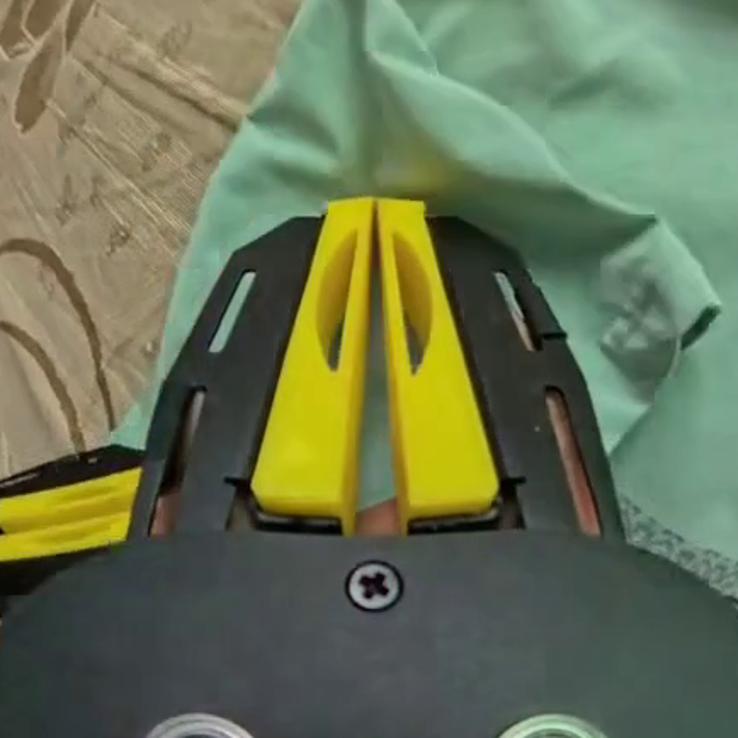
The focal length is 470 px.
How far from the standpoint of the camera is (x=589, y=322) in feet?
0.435

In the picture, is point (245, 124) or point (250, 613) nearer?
point (250, 613)

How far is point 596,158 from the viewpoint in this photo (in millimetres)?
126

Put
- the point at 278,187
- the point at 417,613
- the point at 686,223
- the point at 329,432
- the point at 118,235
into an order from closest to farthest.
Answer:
the point at 417,613 < the point at 329,432 < the point at 686,223 < the point at 278,187 < the point at 118,235

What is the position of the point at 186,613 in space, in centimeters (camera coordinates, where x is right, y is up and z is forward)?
(-2.1, -3.0, 5.2)

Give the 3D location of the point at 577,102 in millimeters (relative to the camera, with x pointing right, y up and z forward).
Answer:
(68, 81, 125)

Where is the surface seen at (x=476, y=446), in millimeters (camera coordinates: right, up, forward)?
(16, -12, 73)

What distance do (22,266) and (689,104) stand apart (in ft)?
1.207

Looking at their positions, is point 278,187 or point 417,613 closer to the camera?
point 417,613

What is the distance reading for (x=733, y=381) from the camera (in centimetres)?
11.8

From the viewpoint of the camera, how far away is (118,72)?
0.209 metres

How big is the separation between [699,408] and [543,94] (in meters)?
0.111

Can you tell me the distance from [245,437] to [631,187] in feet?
0.418

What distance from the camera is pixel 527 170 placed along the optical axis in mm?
116

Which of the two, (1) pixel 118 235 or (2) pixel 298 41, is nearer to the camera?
(2) pixel 298 41

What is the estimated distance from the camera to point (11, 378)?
0.934 ft

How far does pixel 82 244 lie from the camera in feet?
0.763

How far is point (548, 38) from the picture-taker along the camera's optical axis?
4.84 inches

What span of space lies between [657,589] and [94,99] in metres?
0.316

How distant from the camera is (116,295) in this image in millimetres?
224

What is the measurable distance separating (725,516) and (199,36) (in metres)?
0.293

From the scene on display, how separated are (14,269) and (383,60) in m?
0.290

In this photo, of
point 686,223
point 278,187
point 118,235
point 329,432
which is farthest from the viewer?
point 118,235
